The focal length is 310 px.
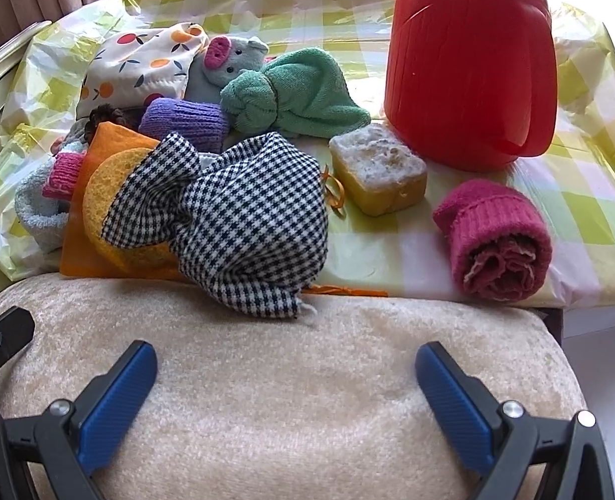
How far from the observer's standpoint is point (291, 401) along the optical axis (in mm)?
95

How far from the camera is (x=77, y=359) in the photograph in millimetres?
94

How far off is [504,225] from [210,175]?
0.461 ft

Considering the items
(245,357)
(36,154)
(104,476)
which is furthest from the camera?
(36,154)

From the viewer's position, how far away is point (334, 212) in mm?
201

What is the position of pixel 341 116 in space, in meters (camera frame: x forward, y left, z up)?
(0.235, -0.029, 0.109)

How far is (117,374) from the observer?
78mm

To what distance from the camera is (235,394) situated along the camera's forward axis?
0.096 m

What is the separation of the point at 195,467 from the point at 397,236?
0.544 ft

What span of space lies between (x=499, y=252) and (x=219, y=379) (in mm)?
138

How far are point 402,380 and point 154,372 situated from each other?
0.305 ft

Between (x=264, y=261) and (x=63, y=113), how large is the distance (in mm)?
451

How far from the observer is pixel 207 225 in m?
0.117

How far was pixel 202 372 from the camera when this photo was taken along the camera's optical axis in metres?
0.102

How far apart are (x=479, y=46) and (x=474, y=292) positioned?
0.151 metres

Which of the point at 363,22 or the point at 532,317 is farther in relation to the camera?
the point at 363,22

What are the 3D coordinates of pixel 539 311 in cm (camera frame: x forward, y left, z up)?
(16.0, -15.8, -4.0)

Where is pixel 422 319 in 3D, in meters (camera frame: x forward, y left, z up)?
(0.127, -0.051, -0.030)

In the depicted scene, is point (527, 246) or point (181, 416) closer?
point (181, 416)

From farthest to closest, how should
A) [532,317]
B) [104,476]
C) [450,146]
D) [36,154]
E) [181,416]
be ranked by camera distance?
[36,154] > [450,146] > [532,317] > [181,416] > [104,476]

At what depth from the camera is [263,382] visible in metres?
0.101

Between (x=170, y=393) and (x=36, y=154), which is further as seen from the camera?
(x=36, y=154)

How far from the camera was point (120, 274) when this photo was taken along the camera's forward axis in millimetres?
158
